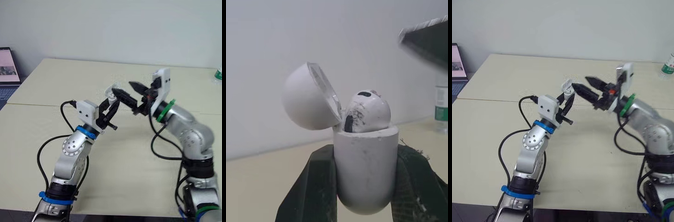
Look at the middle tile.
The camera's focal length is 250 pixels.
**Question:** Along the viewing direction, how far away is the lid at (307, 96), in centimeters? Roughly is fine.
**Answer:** About 7 centimeters.

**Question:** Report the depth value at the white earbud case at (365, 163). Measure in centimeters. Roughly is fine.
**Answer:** About 7 centimeters.

